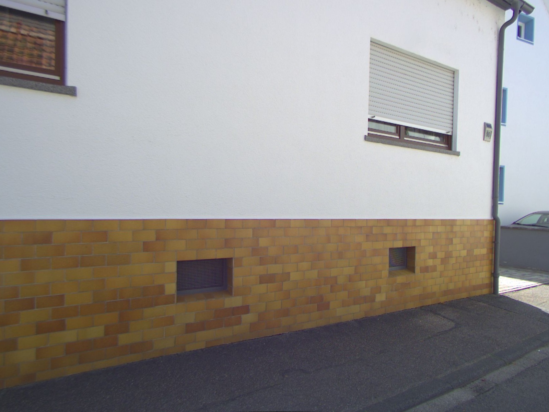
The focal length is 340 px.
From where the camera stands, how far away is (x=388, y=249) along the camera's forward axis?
16.1 ft

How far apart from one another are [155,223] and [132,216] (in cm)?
21

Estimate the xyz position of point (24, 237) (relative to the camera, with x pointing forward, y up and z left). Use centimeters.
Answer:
(267, -24, 195)

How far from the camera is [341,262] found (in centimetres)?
421

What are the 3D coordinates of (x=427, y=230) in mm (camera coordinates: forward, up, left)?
(5124, -369, -2345)

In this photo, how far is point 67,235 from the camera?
2.82 metres

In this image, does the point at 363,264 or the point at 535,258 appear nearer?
the point at 363,264

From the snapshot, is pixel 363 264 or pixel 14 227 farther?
pixel 363 264

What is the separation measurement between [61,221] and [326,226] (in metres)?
2.73

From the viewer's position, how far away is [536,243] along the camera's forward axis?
8711mm

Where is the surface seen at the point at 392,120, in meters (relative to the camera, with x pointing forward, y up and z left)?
(4.64, 1.13, -1.63)

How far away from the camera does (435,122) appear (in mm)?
5287

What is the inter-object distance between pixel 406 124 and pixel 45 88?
441 cm

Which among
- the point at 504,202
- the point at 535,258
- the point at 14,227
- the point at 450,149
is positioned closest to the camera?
the point at 14,227

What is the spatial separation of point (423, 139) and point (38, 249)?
16.5ft

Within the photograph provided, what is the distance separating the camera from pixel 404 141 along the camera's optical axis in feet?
15.6

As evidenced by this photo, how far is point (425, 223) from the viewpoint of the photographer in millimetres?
5093

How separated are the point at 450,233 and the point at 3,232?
5674 millimetres

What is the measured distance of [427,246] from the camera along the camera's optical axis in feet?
16.8

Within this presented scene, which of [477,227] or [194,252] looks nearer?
[194,252]

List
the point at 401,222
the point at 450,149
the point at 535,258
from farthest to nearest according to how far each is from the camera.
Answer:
the point at 535,258
the point at 450,149
the point at 401,222

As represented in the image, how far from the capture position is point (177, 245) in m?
3.23

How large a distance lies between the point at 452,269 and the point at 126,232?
4874 millimetres
